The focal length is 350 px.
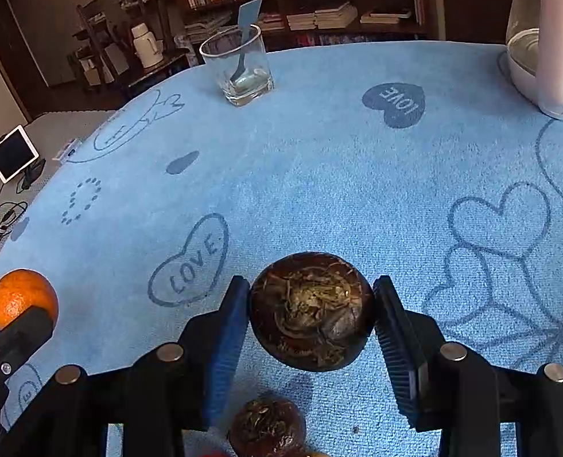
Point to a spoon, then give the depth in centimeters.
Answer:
(239, 66), 35.9 centimeters

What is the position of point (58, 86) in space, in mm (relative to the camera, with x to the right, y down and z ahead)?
(-3111, -1845, 3842)

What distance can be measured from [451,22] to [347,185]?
5.961 feet

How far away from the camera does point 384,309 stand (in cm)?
9.8

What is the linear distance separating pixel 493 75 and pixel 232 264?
323 mm

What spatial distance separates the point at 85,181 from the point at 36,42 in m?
5.01

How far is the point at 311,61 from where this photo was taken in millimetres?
412

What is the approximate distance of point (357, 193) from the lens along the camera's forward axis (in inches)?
9.92

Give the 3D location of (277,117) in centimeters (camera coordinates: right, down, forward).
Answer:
(-0.5, -11.3, 34.7)

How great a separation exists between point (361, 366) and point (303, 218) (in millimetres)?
114

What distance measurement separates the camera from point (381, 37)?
5.275ft

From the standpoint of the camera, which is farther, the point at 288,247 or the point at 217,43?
the point at 217,43

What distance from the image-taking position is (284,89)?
1.255 feet

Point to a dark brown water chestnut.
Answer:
(312, 309)

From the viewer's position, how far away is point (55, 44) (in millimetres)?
3246

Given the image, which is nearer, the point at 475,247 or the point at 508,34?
the point at 475,247

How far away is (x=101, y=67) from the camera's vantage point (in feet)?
9.10

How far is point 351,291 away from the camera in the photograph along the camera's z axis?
109 mm

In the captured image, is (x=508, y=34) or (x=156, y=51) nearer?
(x=508, y=34)
